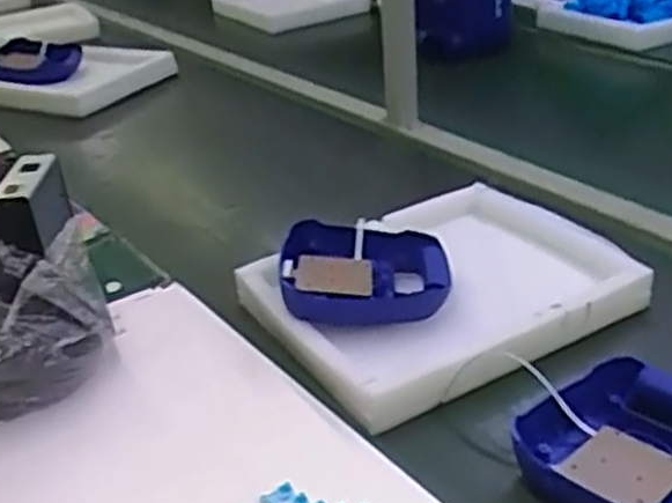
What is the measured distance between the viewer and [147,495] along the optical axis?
88.9 centimetres

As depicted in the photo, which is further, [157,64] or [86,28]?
[86,28]

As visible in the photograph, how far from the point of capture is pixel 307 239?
93.3cm

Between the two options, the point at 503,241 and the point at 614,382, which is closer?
the point at 614,382

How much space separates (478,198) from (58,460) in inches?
22.80

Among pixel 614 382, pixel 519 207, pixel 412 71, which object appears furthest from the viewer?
pixel 412 71

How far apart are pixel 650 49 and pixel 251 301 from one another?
1126 mm

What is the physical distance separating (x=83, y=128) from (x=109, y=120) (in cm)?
4.6

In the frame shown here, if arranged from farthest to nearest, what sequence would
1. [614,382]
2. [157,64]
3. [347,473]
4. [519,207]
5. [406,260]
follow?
[157,64]
[519,207]
[406,260]
[347,473]
[614,382]

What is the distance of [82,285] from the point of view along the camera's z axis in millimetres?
798

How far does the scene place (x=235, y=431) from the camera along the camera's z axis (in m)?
0.878

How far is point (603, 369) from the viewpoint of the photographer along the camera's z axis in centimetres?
75.2

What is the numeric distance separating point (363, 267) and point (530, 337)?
0.204 meters

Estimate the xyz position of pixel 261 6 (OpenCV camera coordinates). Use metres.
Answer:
(-0.221, -0.732, 2.532)

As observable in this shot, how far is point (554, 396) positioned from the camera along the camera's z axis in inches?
29.35

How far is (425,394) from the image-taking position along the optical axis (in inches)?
30.20

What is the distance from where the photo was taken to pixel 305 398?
843 mm

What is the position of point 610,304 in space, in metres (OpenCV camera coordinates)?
(0.275, 0.053, 0.854)

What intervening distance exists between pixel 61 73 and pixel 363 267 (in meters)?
1.111

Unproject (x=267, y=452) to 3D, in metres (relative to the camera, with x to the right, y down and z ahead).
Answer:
(-0.071, 0.210, 0.882)

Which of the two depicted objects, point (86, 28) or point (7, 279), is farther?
point (86, 28)

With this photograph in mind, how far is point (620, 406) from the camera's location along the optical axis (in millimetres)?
731

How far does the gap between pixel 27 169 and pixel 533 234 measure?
23.01 inches
